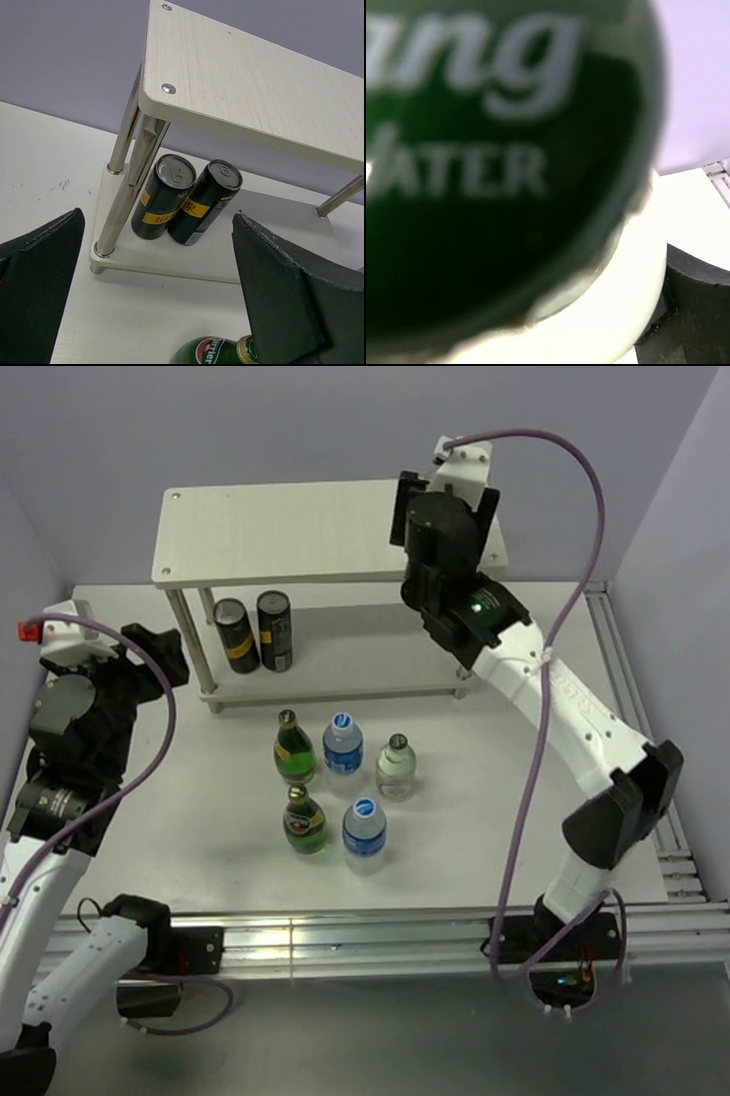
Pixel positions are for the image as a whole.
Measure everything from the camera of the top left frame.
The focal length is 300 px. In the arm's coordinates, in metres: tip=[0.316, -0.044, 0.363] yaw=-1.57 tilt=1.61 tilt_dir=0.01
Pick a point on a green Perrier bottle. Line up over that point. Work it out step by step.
Green Perrier bottle: at (219, 353)
Where the gripper would land: (73, 360)
Gap right in the image ~ 0.149 m
Gap up in the image ~ -0.005 m, ignoring height (the point only appears above the landing spot because of the viewpoint)
Image right, in the arm's axes = (cos(yaw), sin(yaw)) = (cos(-1.57), sin(-1.57)) = (0.001, -1.000)
Image up, in the arm's axes = (-sin(yaw), cos(yaw)) = (1.000, 0.001)
Move = gap right * image right + gap up * image up = 0.149 * (0.001, -1.000) + (-0.005) * (1.000, 0.001) = (-0.005, -0.149) m
Target = tip + move = (0.316, -0.044) + (-0.005, -0.149) = (0.311, -0.193) m
Length of the move = sqrt((-0.005)**2 + (-0.149)**2) = 0.149 m
Already lined up (within 0.02 m)? 0.149 >= 0.02, so no
